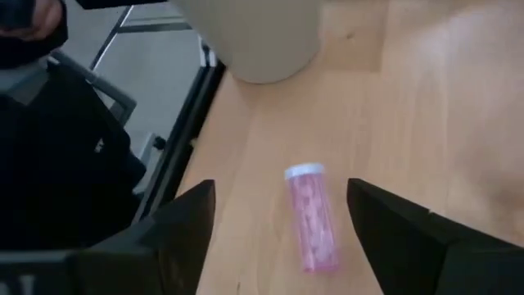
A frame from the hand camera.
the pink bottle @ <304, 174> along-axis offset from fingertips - 3 inches
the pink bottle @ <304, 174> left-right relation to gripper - right
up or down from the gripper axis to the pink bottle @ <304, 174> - down
